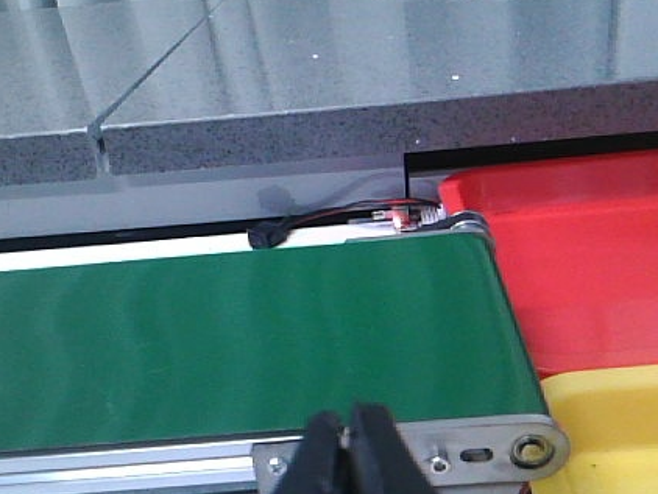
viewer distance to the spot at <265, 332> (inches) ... 13.7
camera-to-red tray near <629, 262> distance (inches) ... 19.7
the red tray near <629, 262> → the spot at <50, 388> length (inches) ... 14.3
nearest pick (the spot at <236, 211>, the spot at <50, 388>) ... spot at <50, 388>
